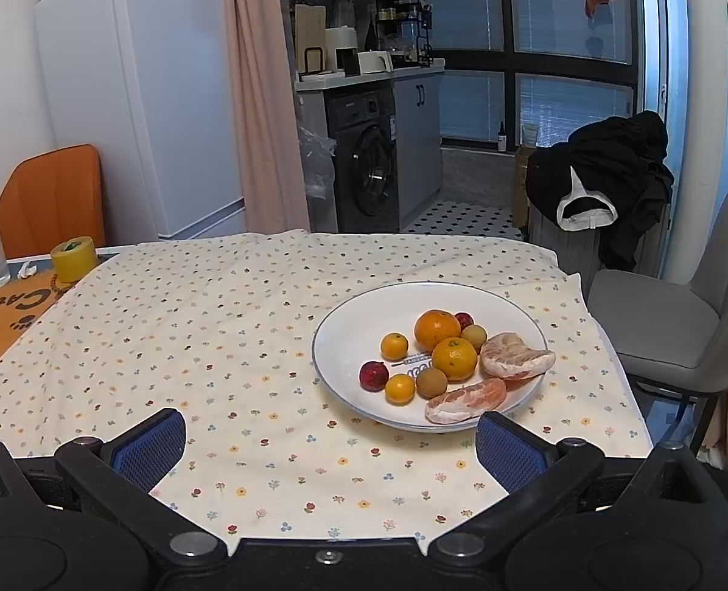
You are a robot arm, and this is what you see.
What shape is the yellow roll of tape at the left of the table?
It is a ring, like a short hollow cylinder.
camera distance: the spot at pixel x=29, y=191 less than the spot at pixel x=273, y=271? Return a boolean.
false
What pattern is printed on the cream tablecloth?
Small colourful flowers
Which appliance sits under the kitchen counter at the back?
A dark front-loading washing machine is under the counter.
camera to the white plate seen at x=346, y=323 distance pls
approx. 0.438 m
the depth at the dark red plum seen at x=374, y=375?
approx. 0.380 m
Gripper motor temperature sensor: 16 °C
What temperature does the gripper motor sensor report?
The gripper motor sensor reports 16 °C.
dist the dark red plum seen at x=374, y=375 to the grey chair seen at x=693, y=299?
approx. 1.124 m
